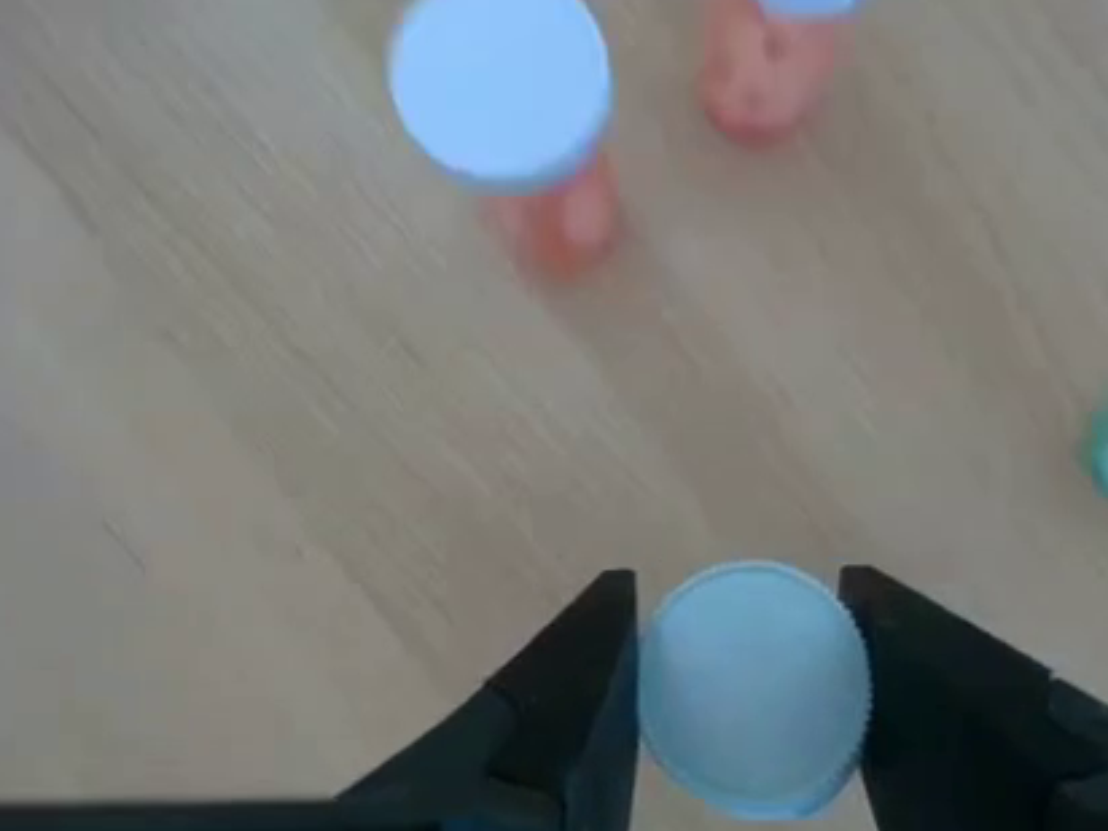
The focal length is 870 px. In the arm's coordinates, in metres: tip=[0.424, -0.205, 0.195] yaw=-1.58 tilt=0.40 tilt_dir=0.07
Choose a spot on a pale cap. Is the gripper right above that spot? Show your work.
Pale cap: pixel (748, 687)
Where the gripper would land: (736, 612)
Offset right in the picture ≈ 0.000 m
Offset up in the picture ≈ -0.005 m
Picture right, in the arm's axes = (cos(yaw), sin(yaw)) = (cos(-1.58), sin(-1.58)) = (-0.009, -1.000)
Picture up, in the arm's axes = (-sin(yaw), cos(yaw)) = (1.000, -0.009)
Move = offset right * picture right + offset up * picture up = 0.000 * (-0.009, -1.000) + (-0.005) * (1.000, -0.009) = (-0.005, 0.000) m
Goal = tip + move = (0.424, -0.205) + (-0.005, 0.000) = (0.419, -0.205) m
Length of the move = sqrt((-0.005)^2 + 0.000^2) = 0.005 m
Lined up (within 0.02 m)? 0.005 < 0.02, so yes
